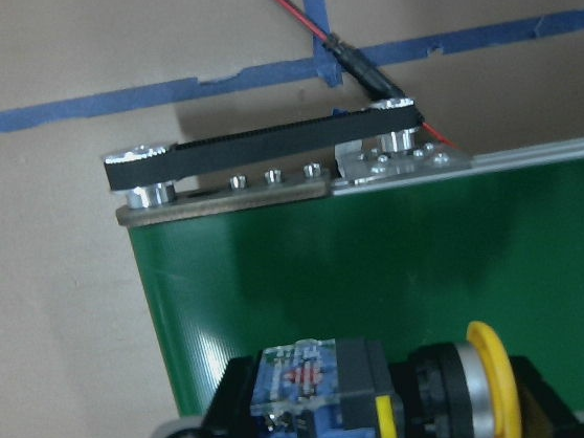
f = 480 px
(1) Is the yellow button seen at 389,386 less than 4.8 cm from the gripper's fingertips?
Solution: Yep.
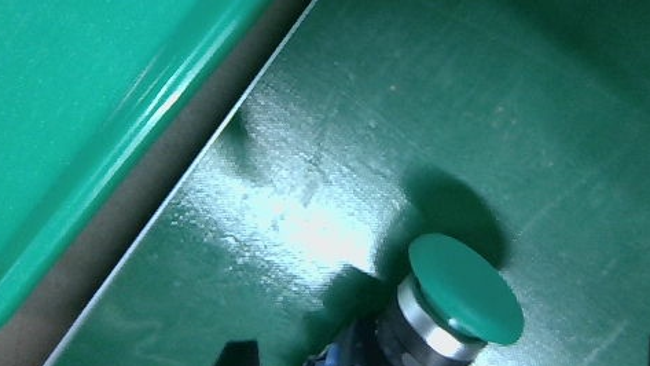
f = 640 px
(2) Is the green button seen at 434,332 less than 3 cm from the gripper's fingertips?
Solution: Yep.
